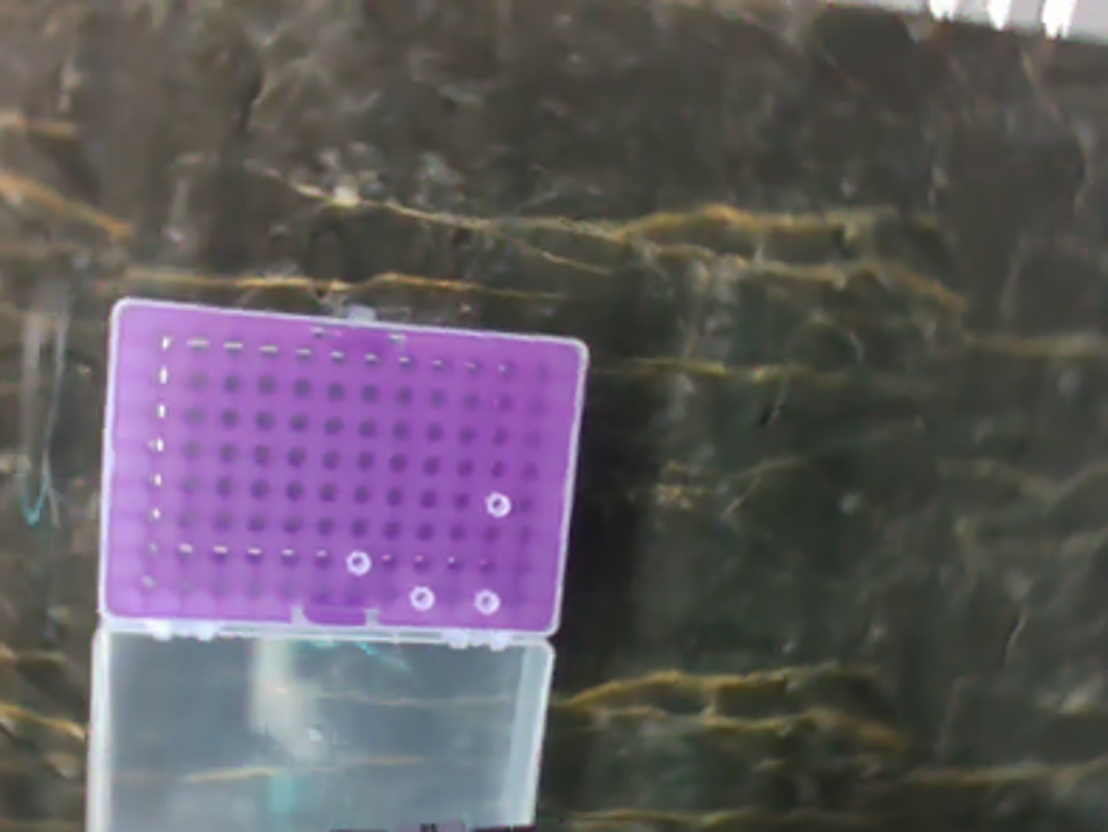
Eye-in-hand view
1. Determine whether the purple rack at pixel [342, 452] is narrower than 5 in.
Yes
2. Camera distance of the purple rack at pixel [342, 452] in inches?
13.0 in
3. The purple rack at pixel [342, 452] — how long is it in inches?
4.8 in
